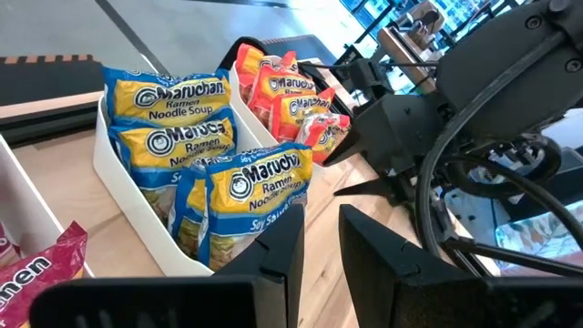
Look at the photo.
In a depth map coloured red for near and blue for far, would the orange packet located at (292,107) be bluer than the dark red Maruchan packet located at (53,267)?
Yes
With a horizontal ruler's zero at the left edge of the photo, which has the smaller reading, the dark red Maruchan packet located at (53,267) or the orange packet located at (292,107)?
The dark red Maruchan packet
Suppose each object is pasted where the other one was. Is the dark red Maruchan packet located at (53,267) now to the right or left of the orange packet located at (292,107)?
Right
